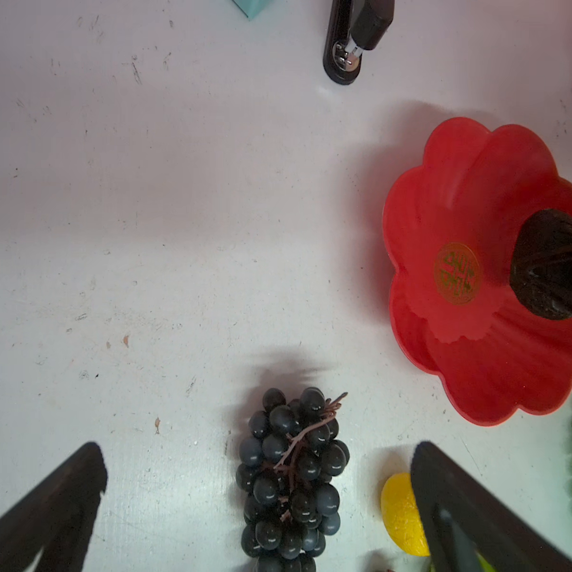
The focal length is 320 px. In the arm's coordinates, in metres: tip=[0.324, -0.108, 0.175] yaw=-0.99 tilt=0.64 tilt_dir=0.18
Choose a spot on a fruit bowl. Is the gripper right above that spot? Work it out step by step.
Fruit bowl: at (500, 356)
Where the gripper would land: (193, 377)
Gap right in the picture ≈ 0.300 m
Gap up in the picture ≈ 0.009 m
Picture right, in the arm's axes = (cos(yaw), sin(yaw)) = (cos(-0.99), sin(-0.99)) = (0.549, -0.836)
Picture up, in the arm's axes = (-sin(yaw), cos(yaw)) = (0.836, 0.549)
Move = gap right · picture right + gap up · picture up = 0.300 · (0.549, -0.836) + 0.009 · (0.836, 0.549) = (0.172, -0.246) m
Target = tip + move = (0.324, -0.108) + (0.172, -0.246) = (0.496, -0.354) m
Length of the move = √(0.172² + (-0.246)²) = 0.300 m
Lined up (within 0.02 m)? 0.300 ≥ 0.02, so no
